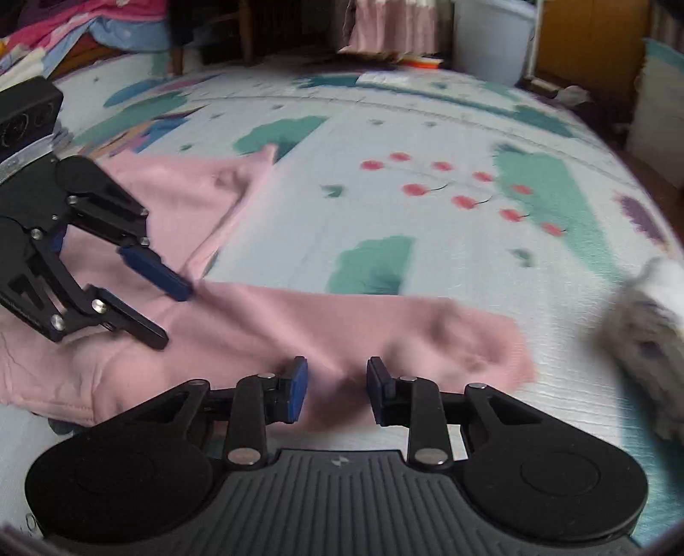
Depth estimate for the surface at column 561, row 117, please. (Unit: inches) Roughly 24.7 inches.
Compare the depth of the surface at column 253, row 101 and the surface at column 316, row 309. Which is farther? The surface at column 253, row 101.
Distance, the surface at column 561, row 117 to the surface at column 111, row 153 in inches? Roughly 42.5 inches.
The surface at column 258, row 218 and the surface at column 111, row 153: which one is nearer to the camera? The surface at column 258, row 218.
What's the depth of the surface at column 114, row 367 in this frame in inches? Roughly 6.1 inches.
